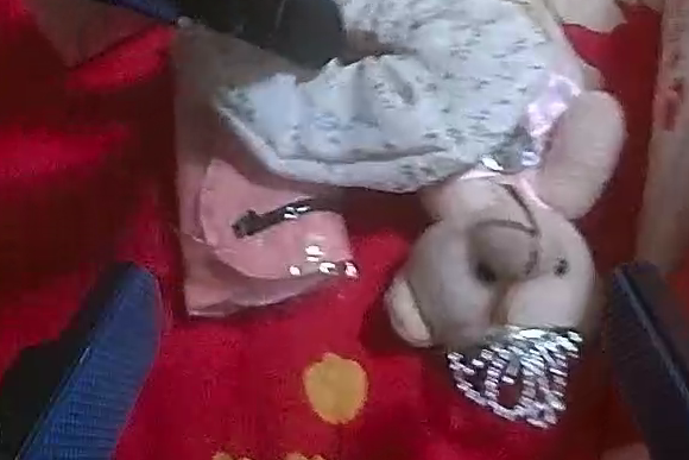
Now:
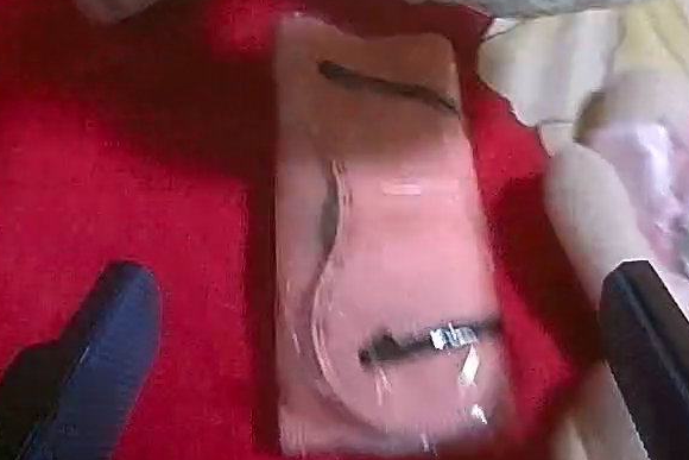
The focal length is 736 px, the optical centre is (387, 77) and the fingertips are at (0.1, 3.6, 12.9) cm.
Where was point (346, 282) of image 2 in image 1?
[222, 177]
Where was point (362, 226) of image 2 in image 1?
[234, 137]
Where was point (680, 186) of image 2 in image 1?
[476, 99]
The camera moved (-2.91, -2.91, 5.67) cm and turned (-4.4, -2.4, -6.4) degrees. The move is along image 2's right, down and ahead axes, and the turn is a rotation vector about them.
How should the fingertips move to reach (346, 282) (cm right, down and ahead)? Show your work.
Same point in image 1: (222, 177)
Lens distortion: small
Without the rotation = (222, 177) rotated by (4.4, 2.4, 6.4) degrees = (248, 102)
Parallax in y = 102 - 282 = -180 px
Pixels from centre = 102 - 77 = 25 px
Depth = (focal length * move down - pixels from centre * move ahead) / parallax = (736 * (-2.91) - 25 * 5.67) / (-180) = (-2141.76 - 141.75) / (-180) = -2283.51 / (-180) = 12.7 cm
Right of the camera = (x - centre x) * depth / focal length = (346 - 387) * 12.7 / 736 = -0.7 cm
Down from the camera = (y - centre y) * depth / focal length = (282 - 77) * 12.7 / 736 = 3.5 cm
From the fingertips = (right, down, depth) - fingertips = (-0.7, 3.5, 12.7) - (0.1, 3.6, 12.9) = (-0.8, -0.1, -0.2) cm
Between the fingers? yes
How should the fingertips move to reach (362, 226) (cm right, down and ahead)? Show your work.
Same point in image 1: (234, 137)
Lens distortion: small
Without the rotation = (234, 137) rotated by (4.4, 2.4, 6.4) degrees = (264, 65)
Parallax in y = 65 - 226 = -161 px
Pixels from centre = 65 - 77 = -12 px
Depth = (focal length * move down - pixels from centre * move ahead) / parallax = (736 * (-2.91) - (-12) * 5.67) / (-161) = (-2141.76 - (-68.04)) / (-161) = -2073.72 / (-161) = 12.9 cm
Right of the camera = (x - centre x) * depth / focal length = (362 - 387) * 12.9 / 736 = -0.4 cm
Down from the camera = (y - centre y) * depth / focal length = (226 - 77) * 12.9 / 736 = 2.6 cm
From the fingertips = (right, down, depth) - fingertips = (-0.4, 2.6, 12.9) - (0.1, 3.6, 12.9) = (-0.5, -1.0, 0.0) cm
Between the fingers? yes
